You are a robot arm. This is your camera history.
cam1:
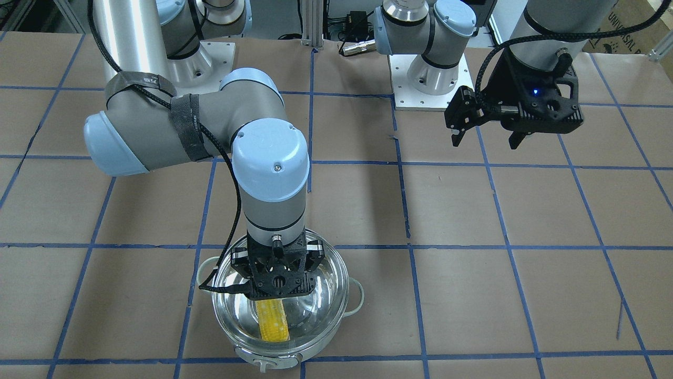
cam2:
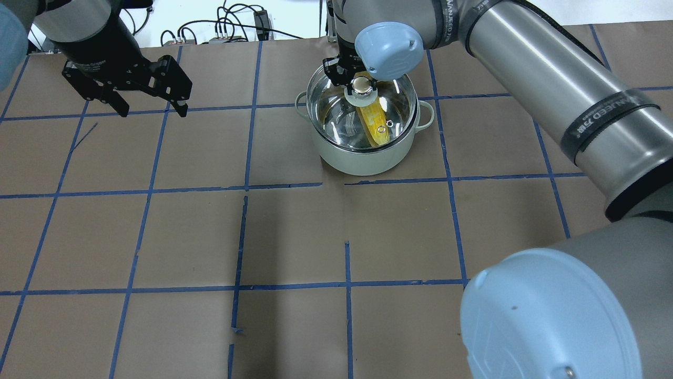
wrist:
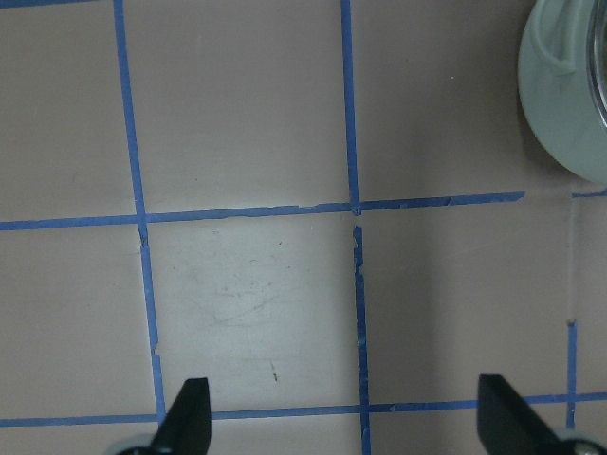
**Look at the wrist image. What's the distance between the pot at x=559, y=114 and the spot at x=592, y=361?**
It's about 0.296 m.

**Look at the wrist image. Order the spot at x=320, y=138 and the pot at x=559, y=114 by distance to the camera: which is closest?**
The pot at x=559, y=114 is closest.

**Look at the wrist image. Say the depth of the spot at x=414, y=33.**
0.460 m.

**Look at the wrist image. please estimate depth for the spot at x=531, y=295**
Its depth is about 0.495 m.

